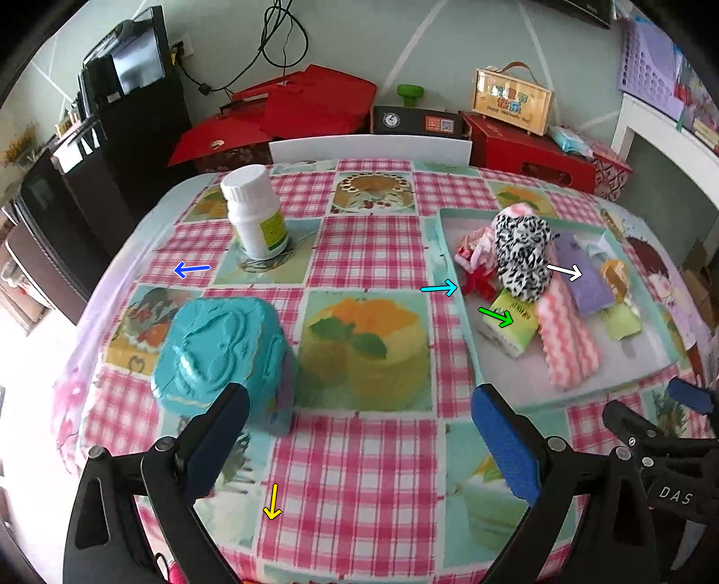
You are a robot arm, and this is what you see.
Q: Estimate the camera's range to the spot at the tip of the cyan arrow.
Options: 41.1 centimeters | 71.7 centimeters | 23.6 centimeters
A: 23.6 centimeters
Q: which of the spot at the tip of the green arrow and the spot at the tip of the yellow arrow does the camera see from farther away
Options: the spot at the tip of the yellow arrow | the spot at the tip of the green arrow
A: the spot at the tip of the green arrow
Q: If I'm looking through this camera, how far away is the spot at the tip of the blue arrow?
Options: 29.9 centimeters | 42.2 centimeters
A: 29.9 centimeters
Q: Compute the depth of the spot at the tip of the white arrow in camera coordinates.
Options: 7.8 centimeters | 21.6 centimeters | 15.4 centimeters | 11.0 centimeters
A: 21.6 centimeters
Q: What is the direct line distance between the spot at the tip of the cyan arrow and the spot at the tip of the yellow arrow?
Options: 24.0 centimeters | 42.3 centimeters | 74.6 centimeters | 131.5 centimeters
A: 24.0 centimeters
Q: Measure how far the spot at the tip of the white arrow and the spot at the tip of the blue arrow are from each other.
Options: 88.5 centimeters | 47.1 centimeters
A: 47.1 centimeters
